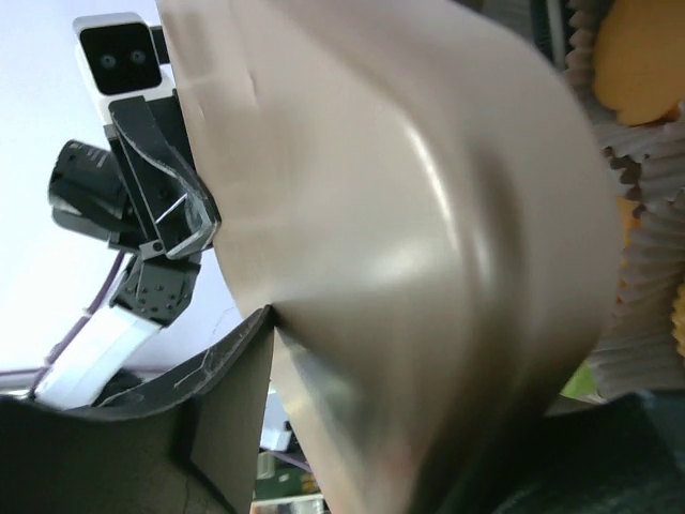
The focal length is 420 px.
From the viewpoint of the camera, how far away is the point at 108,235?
1.135 feet

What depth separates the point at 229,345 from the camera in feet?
0.345

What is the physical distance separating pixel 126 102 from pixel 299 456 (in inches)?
18.89

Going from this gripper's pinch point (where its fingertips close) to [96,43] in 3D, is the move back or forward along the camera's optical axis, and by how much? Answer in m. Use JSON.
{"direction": "forward", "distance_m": 0.106}

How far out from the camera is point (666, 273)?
110mm

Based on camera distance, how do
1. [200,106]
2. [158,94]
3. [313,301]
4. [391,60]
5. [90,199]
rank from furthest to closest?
[90,199]
[158,94]
[200,106]
[313,301]
[391,60]

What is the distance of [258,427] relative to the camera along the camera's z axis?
0.373ft

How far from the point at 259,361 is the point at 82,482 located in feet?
0.236

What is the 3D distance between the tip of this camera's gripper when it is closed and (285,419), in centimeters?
45.3

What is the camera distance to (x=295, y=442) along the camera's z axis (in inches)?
22.33

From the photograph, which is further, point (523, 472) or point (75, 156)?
point (75, 156)

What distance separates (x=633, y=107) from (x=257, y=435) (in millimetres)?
143

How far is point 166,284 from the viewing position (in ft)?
1.187

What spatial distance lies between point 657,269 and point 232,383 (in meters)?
0.111

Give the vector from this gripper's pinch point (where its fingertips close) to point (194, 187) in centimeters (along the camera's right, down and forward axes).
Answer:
(-7.0, -5.5, 5.7)

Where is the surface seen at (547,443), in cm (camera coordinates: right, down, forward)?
(2.4, 2.1, 4.7)

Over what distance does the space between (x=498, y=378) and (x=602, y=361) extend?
0.094 m

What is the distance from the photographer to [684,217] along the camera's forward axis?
4.00 inches

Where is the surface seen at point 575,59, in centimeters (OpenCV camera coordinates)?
(7.5, -6.3, 13.2)

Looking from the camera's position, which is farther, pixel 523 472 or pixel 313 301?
pixel 313 301

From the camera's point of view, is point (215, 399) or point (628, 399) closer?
point (628, 399)

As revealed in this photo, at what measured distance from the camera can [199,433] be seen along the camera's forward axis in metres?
0.068

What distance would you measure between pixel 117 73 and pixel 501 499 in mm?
309

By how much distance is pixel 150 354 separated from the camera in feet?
2.879

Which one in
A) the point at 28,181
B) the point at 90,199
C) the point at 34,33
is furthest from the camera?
the point at 28,181

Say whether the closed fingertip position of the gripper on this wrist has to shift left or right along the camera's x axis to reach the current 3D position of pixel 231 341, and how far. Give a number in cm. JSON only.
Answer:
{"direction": "left", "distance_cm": 2.6}

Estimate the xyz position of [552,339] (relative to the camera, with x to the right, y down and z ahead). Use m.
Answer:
(0.027, 0.011, 0.053)
